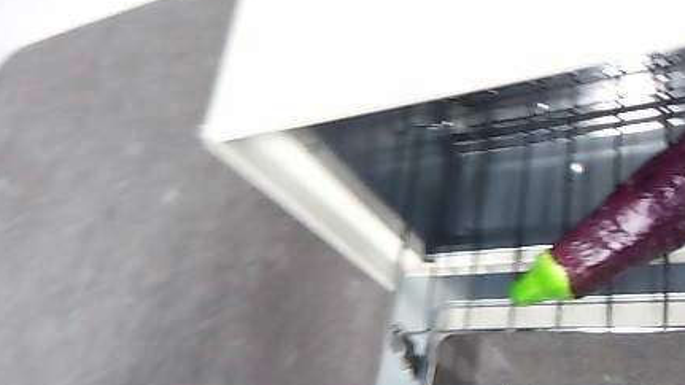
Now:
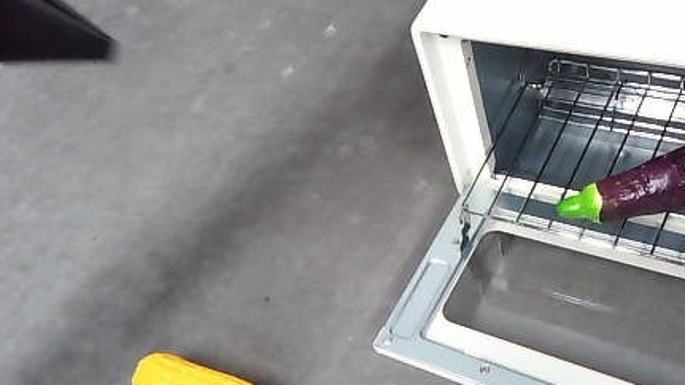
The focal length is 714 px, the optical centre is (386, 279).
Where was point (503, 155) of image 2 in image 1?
[428, 222]
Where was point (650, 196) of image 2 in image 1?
[630, 248]
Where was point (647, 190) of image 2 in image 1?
[622, 240]
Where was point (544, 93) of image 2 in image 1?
[450, 126]
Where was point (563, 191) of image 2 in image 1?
[519, 253]
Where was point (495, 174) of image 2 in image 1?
[427, 255]
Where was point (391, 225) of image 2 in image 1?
[333, 352]
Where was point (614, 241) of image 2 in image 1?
[607, 306]
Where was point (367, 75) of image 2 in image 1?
hidden
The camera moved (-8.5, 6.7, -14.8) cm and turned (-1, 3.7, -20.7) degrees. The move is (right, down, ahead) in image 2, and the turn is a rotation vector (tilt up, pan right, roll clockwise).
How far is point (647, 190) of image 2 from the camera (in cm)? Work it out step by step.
Match in image 1: (622, 240)
Lens distortion: small
Without the rotation = (622, 240) rotated by (1, -3.7, 20.7) degrees = (574, 305)
Shift in y = 305 - 190 = 115 px
Pixels from centre = 305 - 279 = 26 px
Depth = (focal length * move down - pixels from centre * move ahead) / shift = (714 * 6.7 - 26 * (-14.8)) / 115 = (4783.8 - (-384.8)) / 115 = 5168.6 / 115 = 44.9 cm
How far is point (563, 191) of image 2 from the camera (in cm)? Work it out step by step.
Match in image 1: (519, 253)
Lens distortion: small
Without the rotation = (519, 253) rotated by (1, -3.7, 20.7) degrees = (476, 281)
Shift in y = 281 - 191 = 90 px
Pixels from centre = 281 - 279 = 2 px
Depth = (focal length * move down - pixels from centre * move ahead) / shift = (714 * 6.7 - 2 * (-14.8)) / 90 = (4783.8 - (-29.6)) / 90 = 4813.4 / 90 = 53.5 cm
